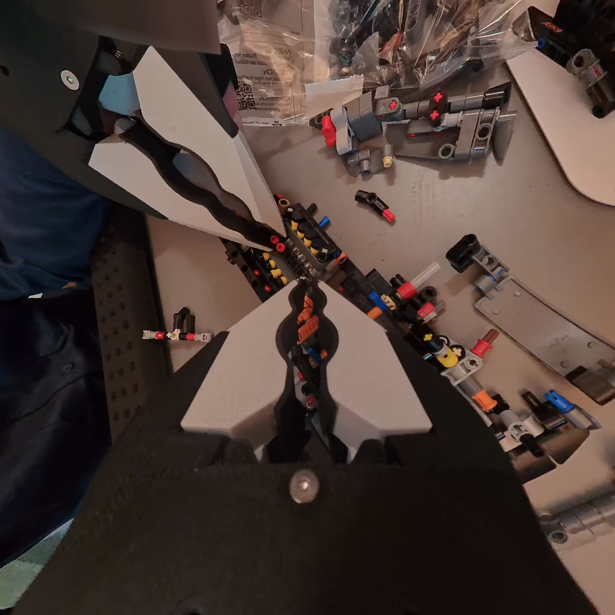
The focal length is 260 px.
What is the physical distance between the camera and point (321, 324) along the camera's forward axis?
0.104 m

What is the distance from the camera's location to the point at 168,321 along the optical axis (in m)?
0.274

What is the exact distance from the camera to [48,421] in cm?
28.4

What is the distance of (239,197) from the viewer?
14.5cm

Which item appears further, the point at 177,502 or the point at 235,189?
the point at 235,189

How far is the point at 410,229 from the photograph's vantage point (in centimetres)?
16.7

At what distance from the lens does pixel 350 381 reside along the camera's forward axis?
2.98 inches

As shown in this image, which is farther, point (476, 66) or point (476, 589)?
point (476, 66)

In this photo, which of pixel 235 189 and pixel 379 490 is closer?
pixel 379 490

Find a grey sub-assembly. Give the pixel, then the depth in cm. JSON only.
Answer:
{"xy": [432, 123], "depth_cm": 14.5}

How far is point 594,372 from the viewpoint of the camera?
0.116m

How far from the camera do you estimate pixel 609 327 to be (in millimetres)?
123

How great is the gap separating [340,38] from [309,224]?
5.27 inches

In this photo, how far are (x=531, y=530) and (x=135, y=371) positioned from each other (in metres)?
0.301

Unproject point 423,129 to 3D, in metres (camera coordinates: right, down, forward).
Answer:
(0.071, -0.108, 0.158)

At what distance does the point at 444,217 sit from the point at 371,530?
0.164 metres

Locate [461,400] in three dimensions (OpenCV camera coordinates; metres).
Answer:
(0.042, 0.025, 0.071)
